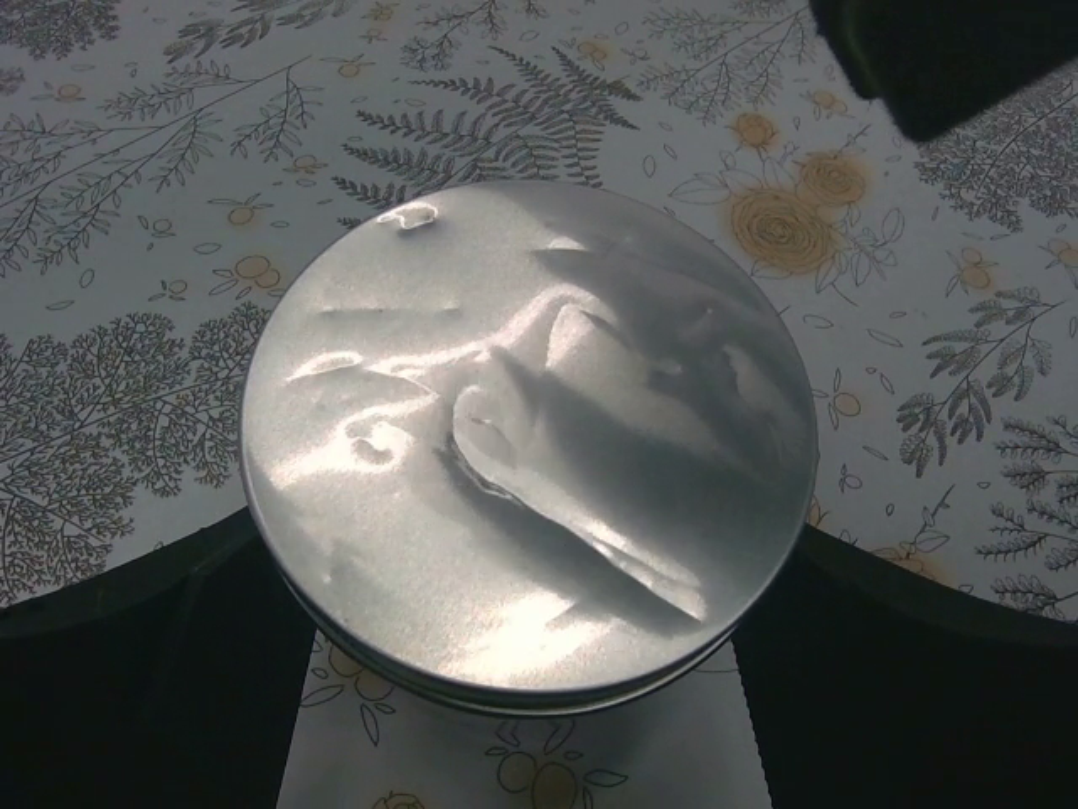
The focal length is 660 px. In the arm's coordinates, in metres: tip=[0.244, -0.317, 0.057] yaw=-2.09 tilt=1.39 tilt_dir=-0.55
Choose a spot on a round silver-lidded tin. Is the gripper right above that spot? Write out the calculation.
Round silver-lidded tin: pixel (529, 420)
Where the gripper would land: (519, 490)
Gap right in the picture ≈ -0.006 m
Gap up in the picture ≈ -0.014 m (measured parallel to the ground, though from here the point appears above the landing spot)
Picture right, in the arm's axes = (cos(yaw), sin(yaw)) = (cos(-2.09), sin(-2.09)) = (-0.496, -0.868)
Picture up, in the arm's axes = (-sin(yaw), cos(yaw)) = (0.868, -0.496)
Move = gap right × picture right + gap up × picture up = -0.006 × (-0.496, -0.868) + (-0.014) × (0.868, -0.496) = (-0.009, 0.012) m
New position = tip + move = (0.244, -0.317) + (-0.009, 0.012) = (0.235, -0.305) m
Distance to move = √((-0.009)² + 0.012²) = 0.015 m
Lined up (within 0.02 m)? 0.015 < 0.02, so yes
